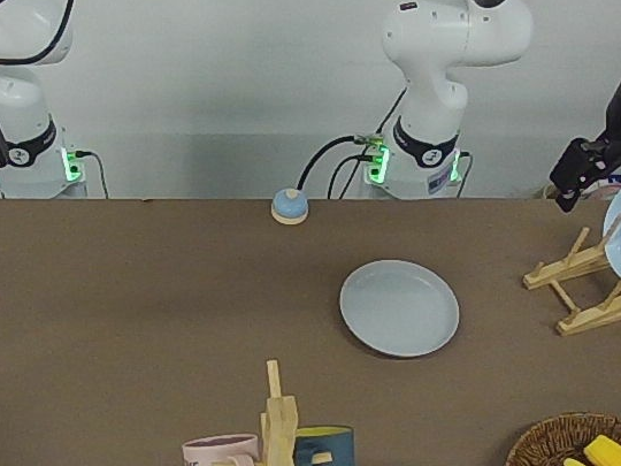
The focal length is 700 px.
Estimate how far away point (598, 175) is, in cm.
75.1
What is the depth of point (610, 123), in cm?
71.6
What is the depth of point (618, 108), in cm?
69.9
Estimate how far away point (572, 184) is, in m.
0.75
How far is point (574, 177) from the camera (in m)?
0.74
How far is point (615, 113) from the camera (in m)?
0.70
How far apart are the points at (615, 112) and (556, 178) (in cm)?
8.9
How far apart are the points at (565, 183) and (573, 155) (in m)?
0.04
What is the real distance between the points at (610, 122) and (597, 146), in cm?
2.5
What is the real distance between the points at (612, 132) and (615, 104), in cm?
2.9
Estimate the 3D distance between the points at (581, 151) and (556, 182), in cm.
5.0
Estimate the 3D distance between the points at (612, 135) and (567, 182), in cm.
6.1
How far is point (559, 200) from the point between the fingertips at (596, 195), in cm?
5.6
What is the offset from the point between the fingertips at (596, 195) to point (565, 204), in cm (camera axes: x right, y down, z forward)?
-4.8, 1.5, -2.5
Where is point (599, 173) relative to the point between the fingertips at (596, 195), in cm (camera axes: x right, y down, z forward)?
-3.2, -1.0, -7.0
